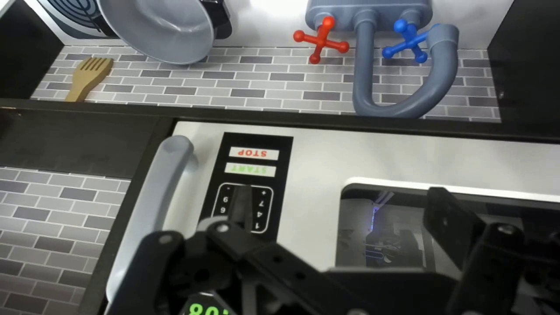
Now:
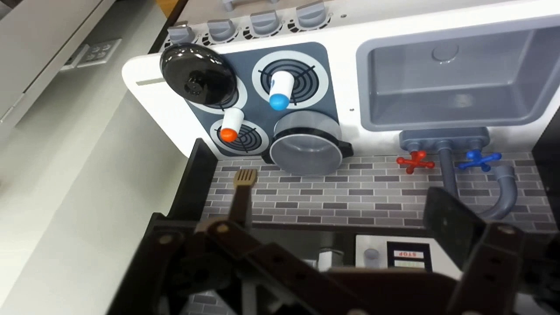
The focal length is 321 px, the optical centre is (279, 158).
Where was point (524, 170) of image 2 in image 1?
[474, 72]
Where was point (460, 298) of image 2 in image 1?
on the gripper
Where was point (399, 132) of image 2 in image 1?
[306, 2]
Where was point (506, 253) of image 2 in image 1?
on the gripper
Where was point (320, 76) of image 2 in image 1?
out of view
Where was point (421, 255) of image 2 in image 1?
[274, 155]
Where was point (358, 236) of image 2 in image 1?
[180, 123]
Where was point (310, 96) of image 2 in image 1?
out of view
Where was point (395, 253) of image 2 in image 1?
[233, 150]
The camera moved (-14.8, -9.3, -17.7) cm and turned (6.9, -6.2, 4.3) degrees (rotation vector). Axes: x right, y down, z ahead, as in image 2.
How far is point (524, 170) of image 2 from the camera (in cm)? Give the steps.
Same point in image 1: (474, 72)
Lens distortion: small
With the camera's turn undone = (474, 72) rotated by (-6.9, 6.2, -4.3) degrees = (512, 91)
Parallax in y = 91 - 170 = -79 px
Pixels from centre = 91 - 158 = -67 px
Depth = (focal length * move down - pixels from centre * move ahead) / parallax = (321 * (-9.3) - (-67) * (-17.7)) / (-79) = (-2985.3 - 1185.9) / (-79) = -4171.2 / (-79) = 52.8 cm
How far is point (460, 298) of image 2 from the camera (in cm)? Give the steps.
Same point in image 1: it moves with the camera, so can't triangulate
Depth ≈ 7.5 cm
